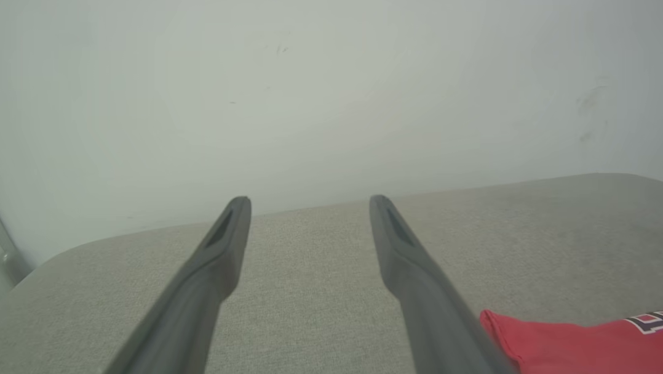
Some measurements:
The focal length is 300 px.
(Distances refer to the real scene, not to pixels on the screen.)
> How far is the point at 441,188 from the point at 475,343? A rough figure will do. Reply in plain English.
I get 0.74 m.
> Work out how far the point at 210,74 is from the point at 634,198. A rough figure will do. Reply in plain English.
It's about 0.77 m.
> Depth comparison between the point at 475,343 and the point at 475,180: which is farther? Reply in plain English.
The point at 475,180, I'd say.
